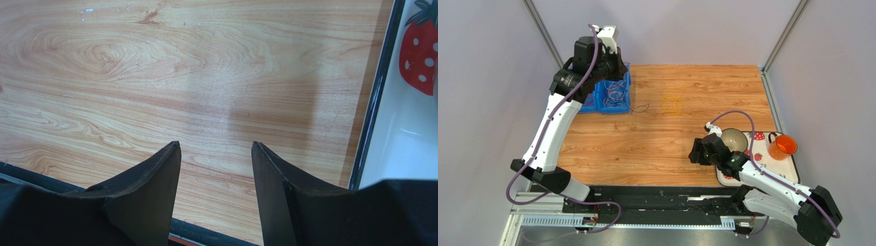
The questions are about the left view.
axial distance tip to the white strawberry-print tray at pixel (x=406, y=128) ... 9 mm.
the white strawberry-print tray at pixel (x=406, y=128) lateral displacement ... Right by 129 mm.
